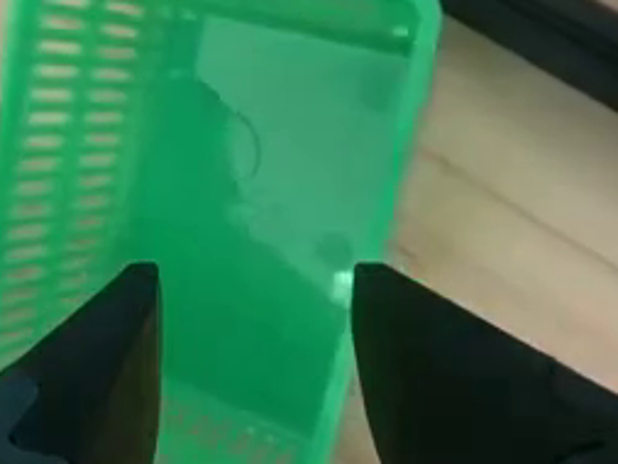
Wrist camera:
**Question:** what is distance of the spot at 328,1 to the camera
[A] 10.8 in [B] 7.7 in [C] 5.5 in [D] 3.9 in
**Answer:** B

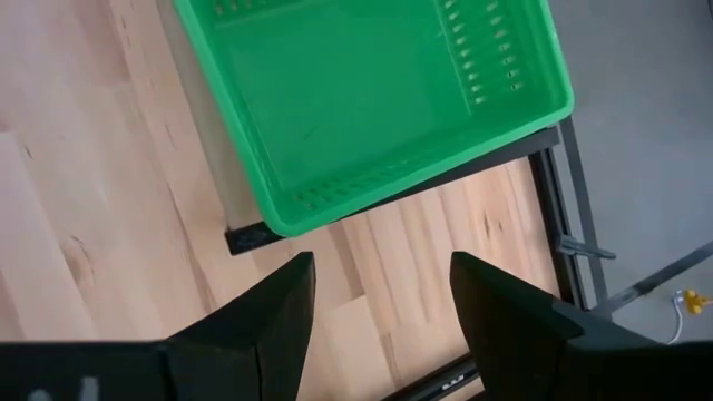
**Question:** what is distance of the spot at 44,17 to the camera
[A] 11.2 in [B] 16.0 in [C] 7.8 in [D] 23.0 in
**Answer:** A

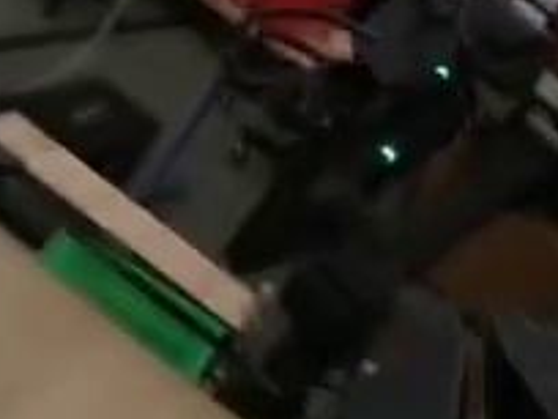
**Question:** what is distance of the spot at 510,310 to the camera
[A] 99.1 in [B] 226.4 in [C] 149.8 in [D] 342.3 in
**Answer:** A

